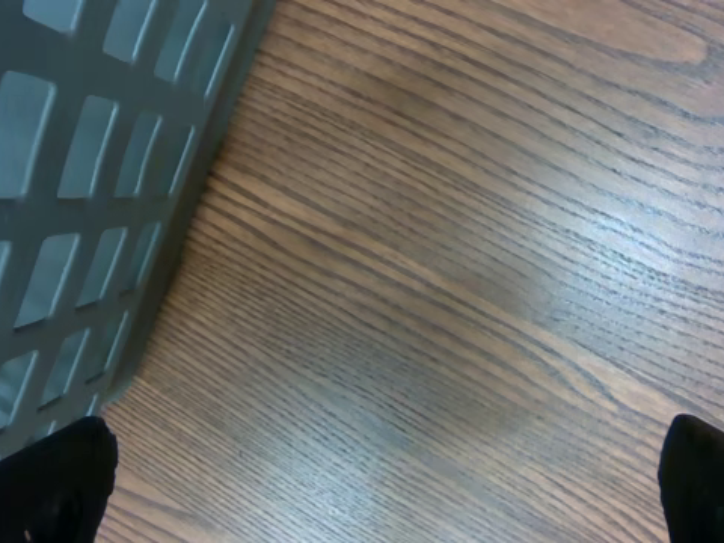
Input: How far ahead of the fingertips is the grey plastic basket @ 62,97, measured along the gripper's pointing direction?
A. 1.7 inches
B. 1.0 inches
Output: A
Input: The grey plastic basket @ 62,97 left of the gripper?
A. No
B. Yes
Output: B
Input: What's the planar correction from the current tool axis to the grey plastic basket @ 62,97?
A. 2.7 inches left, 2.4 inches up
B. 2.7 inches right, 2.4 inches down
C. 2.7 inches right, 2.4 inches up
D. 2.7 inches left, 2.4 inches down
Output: A
